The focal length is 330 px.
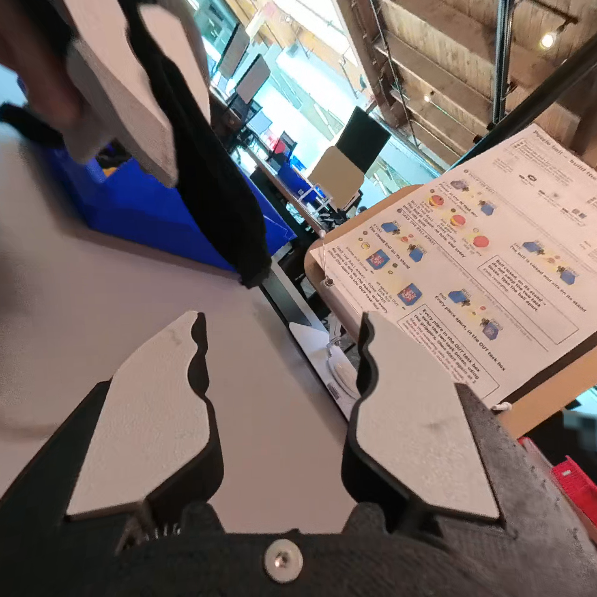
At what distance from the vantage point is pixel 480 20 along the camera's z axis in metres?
4.445

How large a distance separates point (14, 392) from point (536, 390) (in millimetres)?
470

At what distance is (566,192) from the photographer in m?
0.507

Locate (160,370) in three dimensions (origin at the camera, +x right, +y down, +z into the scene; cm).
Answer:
(-4.0, 2.1, 9.0)

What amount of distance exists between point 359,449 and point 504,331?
0.406 m

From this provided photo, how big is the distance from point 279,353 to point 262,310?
89 mm

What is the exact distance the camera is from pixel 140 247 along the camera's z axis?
35.5 centimetres

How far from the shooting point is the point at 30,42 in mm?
143

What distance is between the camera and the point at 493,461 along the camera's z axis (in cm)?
6.8

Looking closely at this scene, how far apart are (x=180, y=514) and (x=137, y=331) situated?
0.729ft

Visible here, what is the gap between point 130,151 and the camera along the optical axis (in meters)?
0.142

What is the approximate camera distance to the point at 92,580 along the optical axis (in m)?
0.042

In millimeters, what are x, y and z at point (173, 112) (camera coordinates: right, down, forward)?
(-55, -78, 148)

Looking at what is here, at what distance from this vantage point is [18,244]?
0.757 ft

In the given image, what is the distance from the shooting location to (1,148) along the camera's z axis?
0.978ft

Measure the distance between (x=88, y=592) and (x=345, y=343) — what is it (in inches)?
27.10

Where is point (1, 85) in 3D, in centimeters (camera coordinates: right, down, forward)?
(-33.9, -23.6, 38.5)

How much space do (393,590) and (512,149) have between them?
0.646 metres
